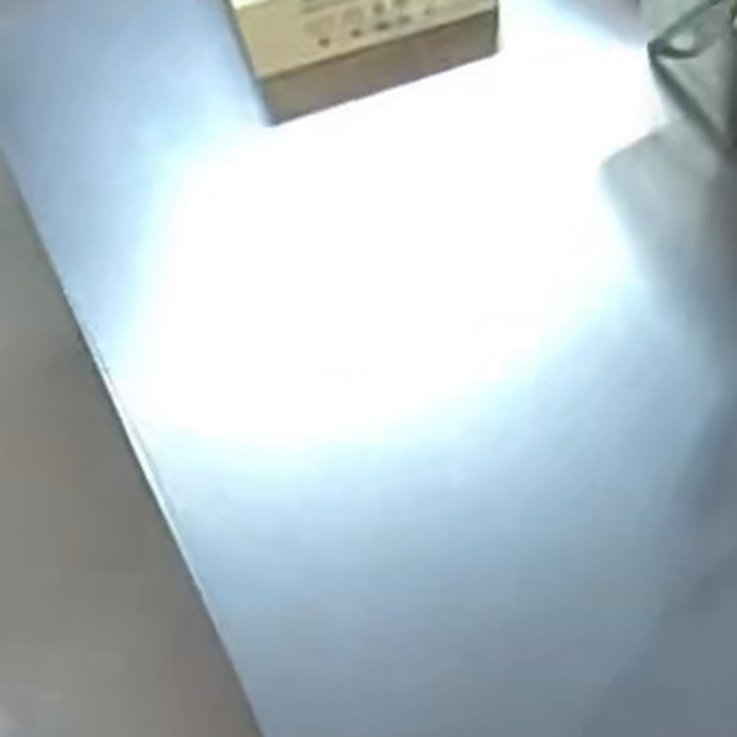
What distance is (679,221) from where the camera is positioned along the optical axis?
79.9 centimetres

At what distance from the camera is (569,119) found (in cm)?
83.8

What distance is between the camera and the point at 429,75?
33.59 inches

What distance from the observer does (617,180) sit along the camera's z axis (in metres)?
0.82

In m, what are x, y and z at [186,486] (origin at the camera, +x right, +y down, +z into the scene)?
(-0.090, 0.059, 0.717)

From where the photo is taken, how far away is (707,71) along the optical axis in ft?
2.45

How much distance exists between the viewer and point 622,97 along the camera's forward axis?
833 mm

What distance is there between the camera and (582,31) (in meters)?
0.85

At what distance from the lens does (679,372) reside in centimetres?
76.6

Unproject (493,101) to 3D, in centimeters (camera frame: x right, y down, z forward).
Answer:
(7.7, -16.4, 84.5)

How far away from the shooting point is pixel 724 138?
2.533 feet
